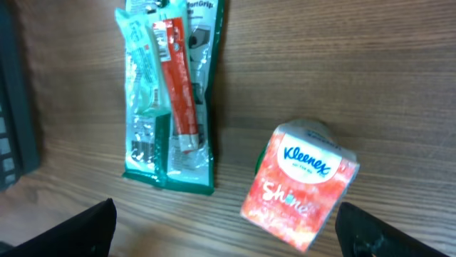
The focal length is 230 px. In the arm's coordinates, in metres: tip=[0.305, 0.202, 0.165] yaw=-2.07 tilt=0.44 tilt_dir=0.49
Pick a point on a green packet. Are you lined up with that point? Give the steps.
Green packet: pixel (173, 170)
Going straight down, the gripper lands at: (262, 162)
Error right in the image ≈ -0.141 m
Error up in the image ≈ -0.062 m
Image right, in the arm's axes = (cos(yaw), sin(yaw)) = (cos(-2.07), sin(-2.07)) = (-0.479, -0.878)
Image up, in the arm's axes = (-sin(yaw), cos(yaw)) = (0.878, -0.479)
Move = error right × image right + error up × image up = -0.141 × (-0.479, -0.878) + (-0.062) × (0.878, -0.479) = (0.013, 0.153) m
New position = tip + move = (0.305, 0.202) + (0.013, 0.153) = (0.318, 0.355) m
Length of the move = √(0.013² + 0.153²) = 0.154 m
Lined up (within 0.02 m)? 0.154 ≥ 0.02, so no
